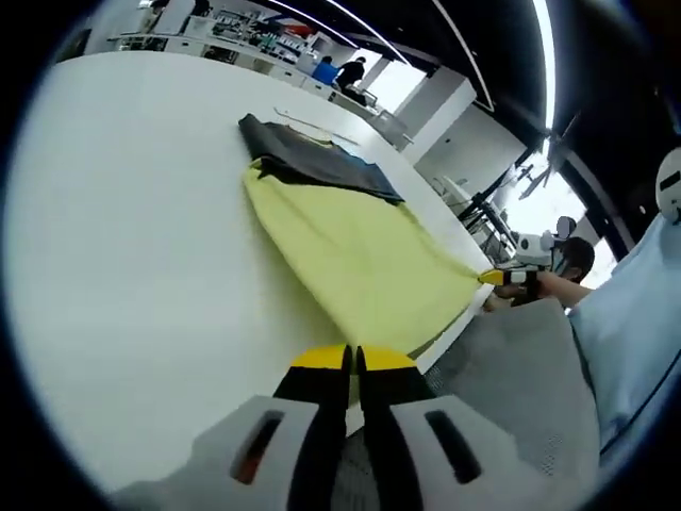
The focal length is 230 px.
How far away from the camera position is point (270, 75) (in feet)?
5.416

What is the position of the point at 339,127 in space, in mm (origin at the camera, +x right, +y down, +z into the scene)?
(-36, -414, 671)

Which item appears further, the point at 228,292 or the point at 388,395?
the point at 228,292

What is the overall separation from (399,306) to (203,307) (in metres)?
0.170

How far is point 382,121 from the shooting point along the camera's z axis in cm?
270.9

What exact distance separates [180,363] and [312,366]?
0.087 m

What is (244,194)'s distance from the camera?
0.220 meters

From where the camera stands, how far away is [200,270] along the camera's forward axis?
0.141 meters

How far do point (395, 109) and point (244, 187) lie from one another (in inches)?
227.99

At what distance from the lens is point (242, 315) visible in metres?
0.142

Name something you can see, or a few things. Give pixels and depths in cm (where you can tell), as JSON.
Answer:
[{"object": "yellow garment", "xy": [362, 256], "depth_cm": 23.3}, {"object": "table", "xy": [138, 213]}]

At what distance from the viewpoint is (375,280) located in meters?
0.217

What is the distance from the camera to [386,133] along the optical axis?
8.979 feet

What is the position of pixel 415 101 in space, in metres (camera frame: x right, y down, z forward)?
(1.321, -3.039, 3.701)

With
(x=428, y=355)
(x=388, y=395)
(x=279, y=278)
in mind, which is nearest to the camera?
(x=388, y=395)

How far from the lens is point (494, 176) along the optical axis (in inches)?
150.50

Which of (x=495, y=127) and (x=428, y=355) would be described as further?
(x=495, y=127)

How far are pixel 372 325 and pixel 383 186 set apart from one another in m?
0.328
